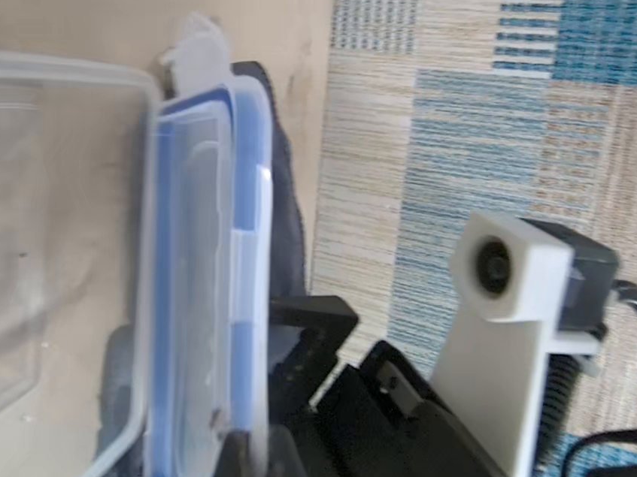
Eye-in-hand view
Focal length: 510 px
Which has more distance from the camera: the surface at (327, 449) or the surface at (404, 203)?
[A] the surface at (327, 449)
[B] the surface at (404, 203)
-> [B]
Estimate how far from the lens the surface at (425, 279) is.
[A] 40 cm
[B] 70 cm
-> [B]
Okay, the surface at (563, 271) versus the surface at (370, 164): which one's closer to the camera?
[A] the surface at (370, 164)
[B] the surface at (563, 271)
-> [B]
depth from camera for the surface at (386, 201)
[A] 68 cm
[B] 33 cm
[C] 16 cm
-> [A]
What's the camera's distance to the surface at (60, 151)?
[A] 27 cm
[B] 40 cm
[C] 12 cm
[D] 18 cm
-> [D]
